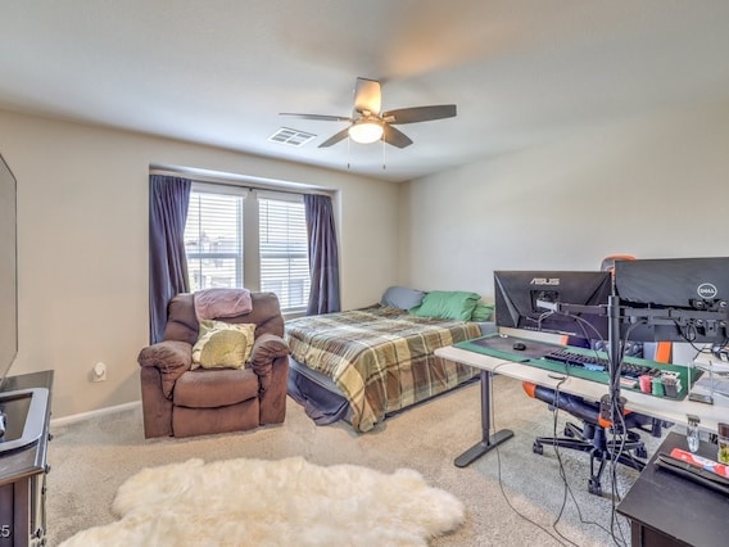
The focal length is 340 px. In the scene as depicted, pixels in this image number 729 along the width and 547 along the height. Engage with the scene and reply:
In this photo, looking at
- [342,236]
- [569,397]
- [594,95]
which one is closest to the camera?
[569,397]

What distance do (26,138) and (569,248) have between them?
478 cm

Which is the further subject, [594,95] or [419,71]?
[594,95]

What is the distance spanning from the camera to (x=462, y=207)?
4.35 meters

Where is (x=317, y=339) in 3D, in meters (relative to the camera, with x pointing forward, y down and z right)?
(3.04, 0.60, -0.43)

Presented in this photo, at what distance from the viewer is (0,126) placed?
2.36 meters

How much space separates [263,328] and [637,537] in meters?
2.86

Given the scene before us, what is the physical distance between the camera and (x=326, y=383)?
2.88 metres

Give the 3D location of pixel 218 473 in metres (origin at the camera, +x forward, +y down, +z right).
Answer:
(1.96, 1.18, -0.87)

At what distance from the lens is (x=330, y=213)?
443 centimetres

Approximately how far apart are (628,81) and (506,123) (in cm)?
84

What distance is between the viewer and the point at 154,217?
315cm

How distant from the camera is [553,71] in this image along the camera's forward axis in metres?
2.19

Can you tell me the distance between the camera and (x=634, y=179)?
121 inches

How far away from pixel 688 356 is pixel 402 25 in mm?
3104

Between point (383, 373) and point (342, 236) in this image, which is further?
point (342, 236)

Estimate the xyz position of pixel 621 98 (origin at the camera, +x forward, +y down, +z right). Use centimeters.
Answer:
(258, -128, 187)

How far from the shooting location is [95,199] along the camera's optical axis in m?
2.75

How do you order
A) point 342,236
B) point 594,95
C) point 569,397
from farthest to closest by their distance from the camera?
point 342,236 → point 594,95 → point 569,397

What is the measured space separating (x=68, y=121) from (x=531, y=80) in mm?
3495

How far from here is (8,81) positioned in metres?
2.03

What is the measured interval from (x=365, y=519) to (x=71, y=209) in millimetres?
3108

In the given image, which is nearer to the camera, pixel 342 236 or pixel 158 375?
pixel 158 375
